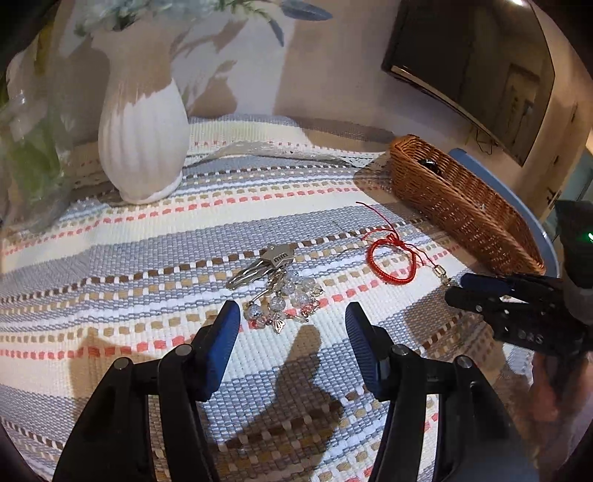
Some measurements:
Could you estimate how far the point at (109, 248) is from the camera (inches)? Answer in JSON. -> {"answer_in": 5.8}
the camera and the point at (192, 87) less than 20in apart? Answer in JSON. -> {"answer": true}
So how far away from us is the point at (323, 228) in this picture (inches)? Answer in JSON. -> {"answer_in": 8.4}
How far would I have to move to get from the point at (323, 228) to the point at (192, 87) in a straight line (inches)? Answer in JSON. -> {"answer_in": 10.1}
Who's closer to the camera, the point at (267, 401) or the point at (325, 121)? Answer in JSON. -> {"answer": "point at (267, 401)"}
